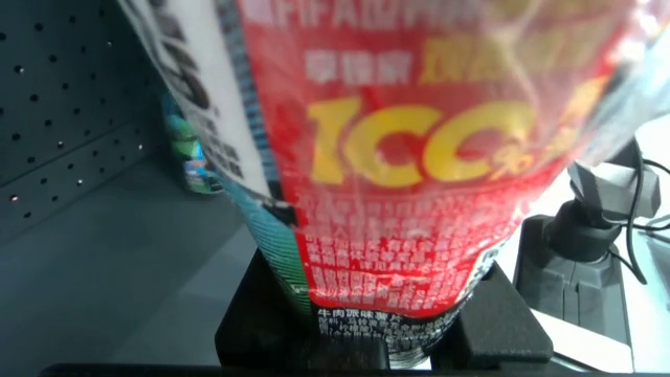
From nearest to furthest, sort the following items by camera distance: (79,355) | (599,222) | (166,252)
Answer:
(79,355)
(166,252)
(599,222)

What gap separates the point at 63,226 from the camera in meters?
0.327

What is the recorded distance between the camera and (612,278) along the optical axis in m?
0.501

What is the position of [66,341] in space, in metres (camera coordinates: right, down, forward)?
(-0.210, 0.116, 0.264)

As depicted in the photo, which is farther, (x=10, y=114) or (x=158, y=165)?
(x=158, y=165)

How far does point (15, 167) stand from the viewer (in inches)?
11.17

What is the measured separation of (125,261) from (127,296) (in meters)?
0.038

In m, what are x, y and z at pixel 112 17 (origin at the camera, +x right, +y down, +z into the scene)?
(-0.194, -0.154, 0.294)

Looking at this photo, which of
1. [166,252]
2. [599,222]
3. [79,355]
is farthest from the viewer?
[599,222]

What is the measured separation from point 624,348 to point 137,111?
2.106ft

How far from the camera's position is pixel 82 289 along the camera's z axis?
0.961ft

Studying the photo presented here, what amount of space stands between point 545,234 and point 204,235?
511mm

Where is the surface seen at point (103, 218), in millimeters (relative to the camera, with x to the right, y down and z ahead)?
(-235, 25, 343)

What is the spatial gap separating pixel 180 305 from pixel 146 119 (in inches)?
8.35

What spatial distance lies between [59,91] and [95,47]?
0.160ft

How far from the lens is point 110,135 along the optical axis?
34.9 cm

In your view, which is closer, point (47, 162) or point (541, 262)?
point (47, 162)

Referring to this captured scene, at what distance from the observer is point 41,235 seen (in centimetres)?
31.7

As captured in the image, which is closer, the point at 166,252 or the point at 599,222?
the point at 166,252

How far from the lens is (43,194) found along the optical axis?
315 millimetres

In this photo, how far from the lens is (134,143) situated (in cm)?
38.2

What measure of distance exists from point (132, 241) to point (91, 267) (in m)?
0.040

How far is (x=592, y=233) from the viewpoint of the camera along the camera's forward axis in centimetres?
47.6
